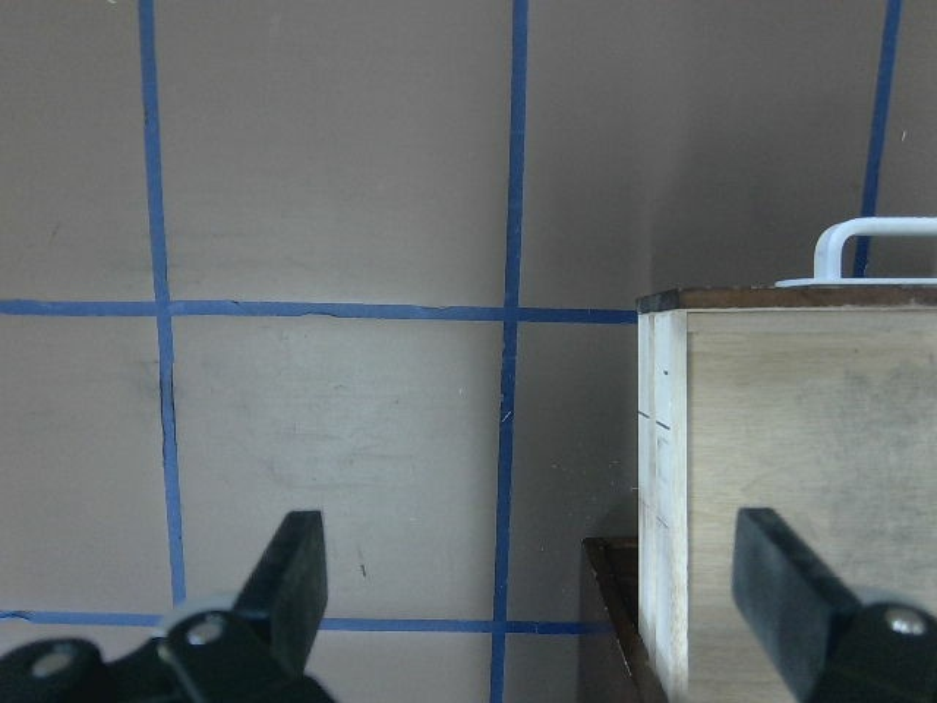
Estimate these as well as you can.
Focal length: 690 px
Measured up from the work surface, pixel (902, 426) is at eleven centimetres.
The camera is forty-seven centimetres above the work surface.
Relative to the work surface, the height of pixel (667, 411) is fifteen centimetres.
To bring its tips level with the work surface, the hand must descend thirty-two centimetres.
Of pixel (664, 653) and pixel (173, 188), pixel (664, 653) is higher.
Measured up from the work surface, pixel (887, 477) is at twelve centimetres.
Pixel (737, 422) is eleven centimetres above the work surface.
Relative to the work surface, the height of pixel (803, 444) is eleven centimetres.
